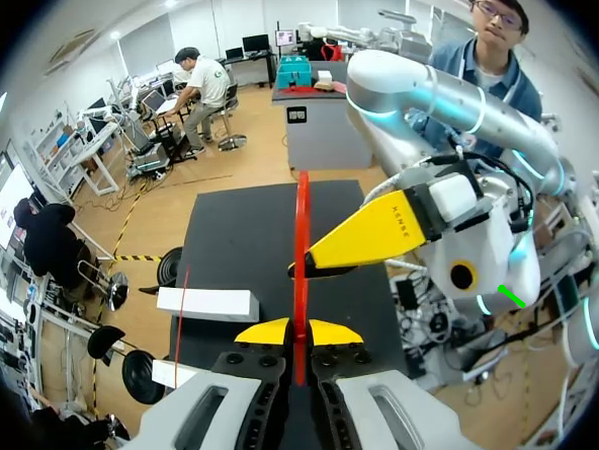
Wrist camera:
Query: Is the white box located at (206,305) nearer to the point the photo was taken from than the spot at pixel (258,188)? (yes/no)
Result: Yes.
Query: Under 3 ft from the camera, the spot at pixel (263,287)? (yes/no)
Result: Yes.
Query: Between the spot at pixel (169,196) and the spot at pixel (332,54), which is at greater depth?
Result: The spot at pixel (332,54).
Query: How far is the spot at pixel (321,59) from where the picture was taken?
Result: About 9.7 ft.
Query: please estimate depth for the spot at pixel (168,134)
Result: About 6.5 ft.
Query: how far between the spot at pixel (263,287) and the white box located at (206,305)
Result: About 0.6 ft.
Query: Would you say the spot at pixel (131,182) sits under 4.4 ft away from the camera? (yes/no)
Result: No.
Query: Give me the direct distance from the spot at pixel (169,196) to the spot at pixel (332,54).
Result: About 11.0 ft.
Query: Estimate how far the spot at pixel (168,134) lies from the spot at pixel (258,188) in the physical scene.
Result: About 6.4 ft.
